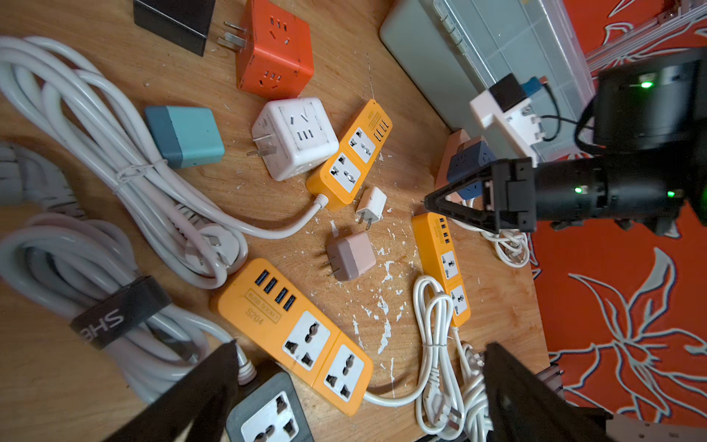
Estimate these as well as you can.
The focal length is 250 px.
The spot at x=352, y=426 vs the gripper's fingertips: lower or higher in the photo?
Lower
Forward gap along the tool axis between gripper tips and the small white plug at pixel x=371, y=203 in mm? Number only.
215
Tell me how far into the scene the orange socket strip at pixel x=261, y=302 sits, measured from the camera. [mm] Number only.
197
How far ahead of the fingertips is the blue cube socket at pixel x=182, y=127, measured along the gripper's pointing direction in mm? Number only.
138
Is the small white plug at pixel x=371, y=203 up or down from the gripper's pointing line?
down
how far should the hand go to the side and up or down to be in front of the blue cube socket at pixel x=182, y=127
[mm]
136 left; 57 up
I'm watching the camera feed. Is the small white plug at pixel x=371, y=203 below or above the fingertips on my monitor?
Above
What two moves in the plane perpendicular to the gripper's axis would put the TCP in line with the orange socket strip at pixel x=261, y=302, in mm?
76 left; 60 down
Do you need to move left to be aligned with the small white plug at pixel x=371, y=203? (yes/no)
No
